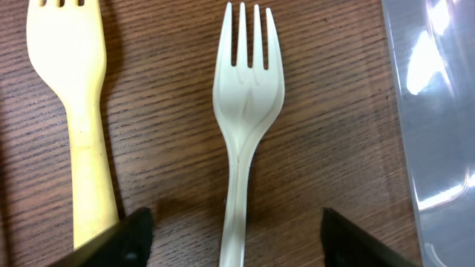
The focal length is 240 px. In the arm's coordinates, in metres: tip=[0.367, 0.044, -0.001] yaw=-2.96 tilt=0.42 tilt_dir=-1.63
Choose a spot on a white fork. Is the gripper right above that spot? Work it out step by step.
White fork: at (248, 88)
Going straight down, the gripper lands at: (234, 212)
Offset right in the picture ≈ 0.004 m
Offset up in the picture ≈ 0.052 m
Picture right, in the arm's axes = (cos(yaw), sin(yaw)) = (cos(-2.96), sin(-2.96)) = (-0.984, -0.181)
Picture up, in the arm's axes = (-sin(yaw), cos(yaw)) = (0.181, -0.984)
Move = offset right × picture right + offset up × picture up = 0.004 × (-0.984, -0.181) + 0.052 × (0.181, -0.984) = (0.005, -0.052) m
Target = tip + move = (0.367, 0.044) + (0.005, -0.052) = (0.372, -0.008) m
Distance to move = √(0.005² + (-0.052)²) = 0.052 m
Lined up (within 0.02 m)? 0.052 ≥ 0.02, so no
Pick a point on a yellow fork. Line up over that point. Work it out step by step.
Yellow fork: at (64, 34)
Going straight down, the gripper lands at: (234, 212)
Offset right in the picture ≈ -0.062 m
Offset up in the picture ≈ 0.069 m
Picture right, in the arm's axes = (cos(yaw), sin(yaw)) = (cos(-2.96), sin(-2.96)) = (-0.984, -0.181)
Picture up, in the arm's axes = (-sin(yaw), cos(yaw)) = (0.181, -0.984)
Move = offset right × picture right + offset up × picture up = -0.062 × (-0.984, -0.181) + 0.069 × (0.181, -0.984) = (0.073, -0.057) m
Target = tip + move = (0.367, 0.044) + (0.073, -0.057) = (0.440, -0.013) m
Distance to move = √(0.073² + (-0.057)²) = 0.093 m
Lined up before the move (within 0.02 m)? 0.093 ≥ 0.02, so no
